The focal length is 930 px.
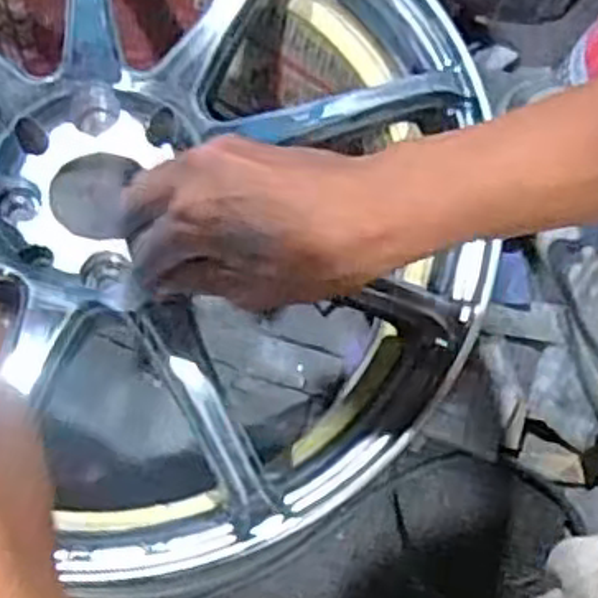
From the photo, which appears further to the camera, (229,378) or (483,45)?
(483,45)

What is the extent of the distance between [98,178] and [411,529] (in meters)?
0.345

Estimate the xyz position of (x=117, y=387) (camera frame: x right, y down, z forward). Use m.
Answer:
(-0.129, 0.064, 0.650)

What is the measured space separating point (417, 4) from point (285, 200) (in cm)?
21.3

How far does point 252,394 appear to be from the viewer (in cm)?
67.1

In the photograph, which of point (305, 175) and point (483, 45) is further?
point (483, 45)

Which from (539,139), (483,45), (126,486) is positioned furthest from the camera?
(483,45)

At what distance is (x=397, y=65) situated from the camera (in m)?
0.566

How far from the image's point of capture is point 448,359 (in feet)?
1.575

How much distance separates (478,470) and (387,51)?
11.48 inches

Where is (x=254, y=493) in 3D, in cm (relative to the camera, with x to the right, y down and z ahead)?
(-2.2, 9.4, 44.4)

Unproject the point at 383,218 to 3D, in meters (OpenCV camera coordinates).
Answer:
(0.035, -0.034, 0.401)

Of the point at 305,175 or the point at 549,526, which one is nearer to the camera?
the point at 305,175

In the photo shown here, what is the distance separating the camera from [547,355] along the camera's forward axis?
713mm

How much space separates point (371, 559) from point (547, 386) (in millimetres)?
188

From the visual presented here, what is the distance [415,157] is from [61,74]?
236 millimetres

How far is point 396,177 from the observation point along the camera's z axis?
15.93 inches

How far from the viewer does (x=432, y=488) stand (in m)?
0.653

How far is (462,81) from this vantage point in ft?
1.761

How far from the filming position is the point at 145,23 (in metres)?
0.682

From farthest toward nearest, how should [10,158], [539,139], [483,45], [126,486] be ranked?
[483,45] → [126,486] → [10,158] → [539,139]

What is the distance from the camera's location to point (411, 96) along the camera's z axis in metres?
0.523

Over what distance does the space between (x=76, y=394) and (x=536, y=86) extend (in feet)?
1.382
